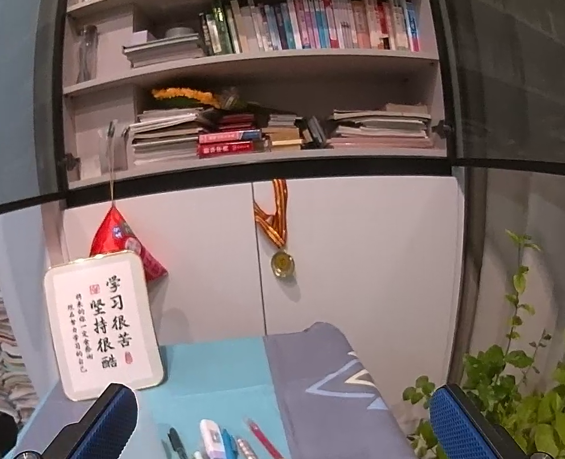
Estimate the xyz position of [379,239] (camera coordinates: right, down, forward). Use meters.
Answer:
(0.236, 0.021, 0.839)

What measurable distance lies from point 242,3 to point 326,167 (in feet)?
1.881

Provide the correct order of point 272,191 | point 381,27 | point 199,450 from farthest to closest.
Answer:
point 381,27 > point 272,191 > point 199,450

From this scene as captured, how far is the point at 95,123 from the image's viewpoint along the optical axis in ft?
2.793

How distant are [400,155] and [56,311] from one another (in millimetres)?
819

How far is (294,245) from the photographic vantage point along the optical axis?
0.836 metres

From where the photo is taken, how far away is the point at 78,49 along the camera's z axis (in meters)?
0.795

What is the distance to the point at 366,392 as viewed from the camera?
1.587ft

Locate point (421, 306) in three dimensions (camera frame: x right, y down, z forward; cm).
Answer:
(37.4, 19.9, 87.5)

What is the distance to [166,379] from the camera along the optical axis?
54.9 centimetres

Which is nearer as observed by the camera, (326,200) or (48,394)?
(48,394)

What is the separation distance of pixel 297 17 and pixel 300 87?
0.763ft

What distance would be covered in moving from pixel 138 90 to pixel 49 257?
50.3 cm

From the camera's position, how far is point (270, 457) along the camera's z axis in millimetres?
365

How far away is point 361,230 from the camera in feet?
2.737

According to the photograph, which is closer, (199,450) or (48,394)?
(199,450)

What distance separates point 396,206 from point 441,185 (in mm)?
136

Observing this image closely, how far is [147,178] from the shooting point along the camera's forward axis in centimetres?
81.9

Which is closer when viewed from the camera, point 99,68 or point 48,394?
point 48,394

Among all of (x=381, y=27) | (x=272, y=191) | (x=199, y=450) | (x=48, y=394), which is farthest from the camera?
(x=381, y=27)

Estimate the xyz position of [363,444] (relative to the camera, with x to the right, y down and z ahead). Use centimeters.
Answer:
(10.3, 26.7, 37.4)

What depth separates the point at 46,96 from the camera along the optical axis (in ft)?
2.377

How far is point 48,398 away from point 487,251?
108.2 cm
